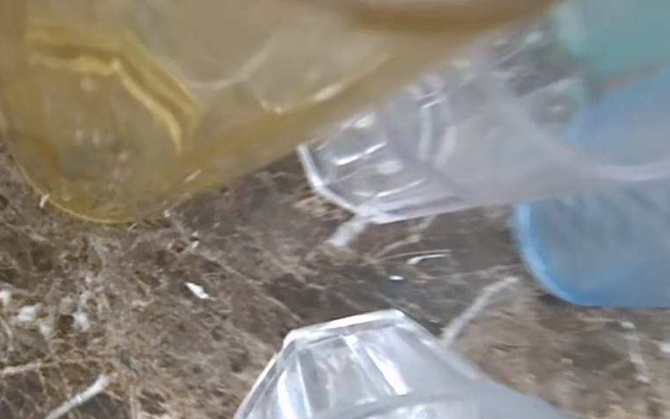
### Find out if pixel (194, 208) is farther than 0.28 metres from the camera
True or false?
false

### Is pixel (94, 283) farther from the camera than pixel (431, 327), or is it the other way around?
pixel (431, 327)

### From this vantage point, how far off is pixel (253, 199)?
0.193 metres

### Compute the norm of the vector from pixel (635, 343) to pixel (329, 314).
0.140 metres

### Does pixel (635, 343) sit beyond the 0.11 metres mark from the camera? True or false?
true

